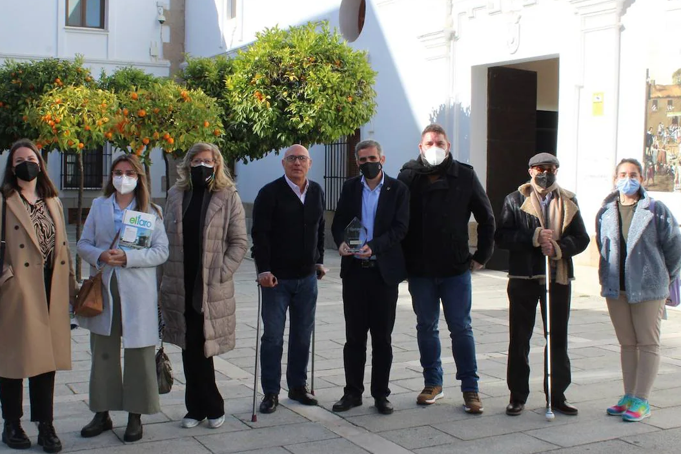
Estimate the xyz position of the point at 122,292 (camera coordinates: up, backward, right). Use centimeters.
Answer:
(-37, -499, -122)

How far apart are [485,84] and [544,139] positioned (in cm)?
199

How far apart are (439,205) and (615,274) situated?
3.86ft

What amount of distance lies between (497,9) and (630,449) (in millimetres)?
8685

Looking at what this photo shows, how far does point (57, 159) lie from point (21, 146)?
65.2 feet

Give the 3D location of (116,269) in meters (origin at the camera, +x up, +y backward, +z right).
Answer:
(-0.24, -5.01, -1.26)

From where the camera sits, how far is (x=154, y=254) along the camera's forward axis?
5.02 meters

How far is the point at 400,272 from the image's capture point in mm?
5705

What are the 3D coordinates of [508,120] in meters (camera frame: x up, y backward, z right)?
(1.64, -13.62, 2.58)

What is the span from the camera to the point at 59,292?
16.3 ft

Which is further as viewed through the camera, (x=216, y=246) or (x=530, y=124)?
(x=530, y=124)

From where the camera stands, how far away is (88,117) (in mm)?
10696

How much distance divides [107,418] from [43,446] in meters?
0.44

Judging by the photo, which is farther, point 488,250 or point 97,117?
point 97,117

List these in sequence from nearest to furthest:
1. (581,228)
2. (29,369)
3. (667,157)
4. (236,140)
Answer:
(29,369) → (581,228) → (667,157) → (236,140)

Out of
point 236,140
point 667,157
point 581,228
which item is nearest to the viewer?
point 581,228

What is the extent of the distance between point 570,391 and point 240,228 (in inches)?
107

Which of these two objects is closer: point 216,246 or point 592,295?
point 216,246

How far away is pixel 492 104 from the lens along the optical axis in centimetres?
1341

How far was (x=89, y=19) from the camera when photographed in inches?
944

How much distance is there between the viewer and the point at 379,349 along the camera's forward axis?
5741mm

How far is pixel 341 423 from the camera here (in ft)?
17.9

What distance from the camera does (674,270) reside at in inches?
218
